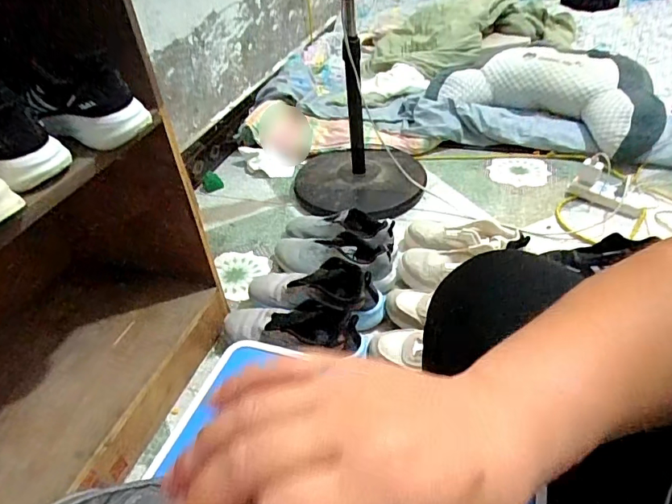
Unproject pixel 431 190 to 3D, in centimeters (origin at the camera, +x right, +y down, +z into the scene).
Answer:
(25.0, -16.1, 124.0)

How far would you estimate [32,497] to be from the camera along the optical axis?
0.65 metres

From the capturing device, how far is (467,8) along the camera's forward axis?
1.61 m

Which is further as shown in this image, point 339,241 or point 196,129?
point 196,129

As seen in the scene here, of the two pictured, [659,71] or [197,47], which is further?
[659,71]

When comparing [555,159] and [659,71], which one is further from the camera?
[659,71]

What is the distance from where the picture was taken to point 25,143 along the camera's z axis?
541 mm

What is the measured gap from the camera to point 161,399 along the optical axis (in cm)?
78.2

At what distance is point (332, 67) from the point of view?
73.39 inches

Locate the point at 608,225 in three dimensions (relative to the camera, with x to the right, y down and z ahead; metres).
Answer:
(0.609, -0.060, 1.056)

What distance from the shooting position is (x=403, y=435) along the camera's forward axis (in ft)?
0.52

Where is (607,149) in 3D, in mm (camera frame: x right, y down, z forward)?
(689, -260, 1198)

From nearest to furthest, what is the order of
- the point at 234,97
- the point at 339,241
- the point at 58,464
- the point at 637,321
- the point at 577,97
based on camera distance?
the point at 637,321 → the point at 58,464 → the point at 339,241 → the point at 577,97 → the point at 234,97

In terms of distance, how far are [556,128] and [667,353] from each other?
1.21m

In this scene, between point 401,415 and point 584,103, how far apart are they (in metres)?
1.35

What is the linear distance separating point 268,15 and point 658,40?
1350mm

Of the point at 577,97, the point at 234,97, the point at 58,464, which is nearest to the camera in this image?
the point at 58,464

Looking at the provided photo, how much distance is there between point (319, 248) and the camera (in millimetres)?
1053

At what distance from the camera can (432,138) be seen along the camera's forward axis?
4.613ft

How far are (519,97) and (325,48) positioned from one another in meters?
0.95

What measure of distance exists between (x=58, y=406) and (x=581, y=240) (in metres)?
1.08

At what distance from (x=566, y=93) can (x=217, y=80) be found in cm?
101.5

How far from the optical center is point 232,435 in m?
0.16
